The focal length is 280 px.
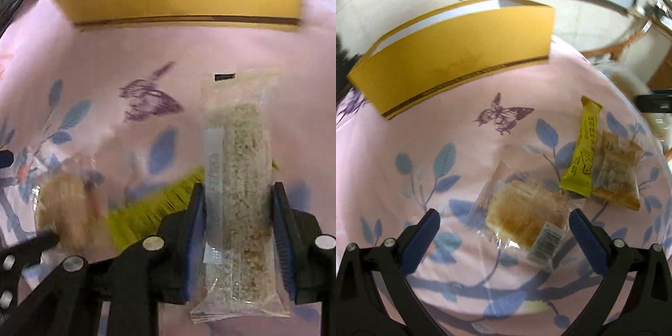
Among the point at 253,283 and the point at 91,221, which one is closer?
the point at 253,283

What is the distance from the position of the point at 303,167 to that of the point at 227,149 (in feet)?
0.330

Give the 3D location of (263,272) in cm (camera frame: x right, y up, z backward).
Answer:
(4.5, -5.5, -12.8)

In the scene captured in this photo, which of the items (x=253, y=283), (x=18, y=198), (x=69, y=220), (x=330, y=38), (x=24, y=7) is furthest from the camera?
(x=24, y=7)

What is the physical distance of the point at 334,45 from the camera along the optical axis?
210 millimetres

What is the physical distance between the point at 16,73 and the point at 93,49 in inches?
8.33

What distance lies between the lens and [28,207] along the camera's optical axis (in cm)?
32.1

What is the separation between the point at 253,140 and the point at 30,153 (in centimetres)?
32.5

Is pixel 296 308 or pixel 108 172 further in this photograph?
pixel 108 172

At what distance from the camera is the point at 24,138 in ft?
1.213

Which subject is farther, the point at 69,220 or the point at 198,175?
the point at 69,220

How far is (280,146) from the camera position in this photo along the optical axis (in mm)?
210

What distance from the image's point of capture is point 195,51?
284 mm

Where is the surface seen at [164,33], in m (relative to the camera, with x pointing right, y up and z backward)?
(-0.010, 0.165, -0.315)

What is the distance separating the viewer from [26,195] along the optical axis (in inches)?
12.95

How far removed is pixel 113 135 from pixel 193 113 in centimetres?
9.2

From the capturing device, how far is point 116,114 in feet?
0.992

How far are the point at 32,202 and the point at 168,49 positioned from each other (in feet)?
0.831

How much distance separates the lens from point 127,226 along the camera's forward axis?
249mm

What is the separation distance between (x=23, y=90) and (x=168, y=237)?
44.0 cm

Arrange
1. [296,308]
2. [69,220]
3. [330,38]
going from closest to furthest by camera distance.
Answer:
1. [296,308]
2. [330,38]
3. [69,220]

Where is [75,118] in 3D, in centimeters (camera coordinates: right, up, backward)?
(-11.9, 5.7, -33.1)

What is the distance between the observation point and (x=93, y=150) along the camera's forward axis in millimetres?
301
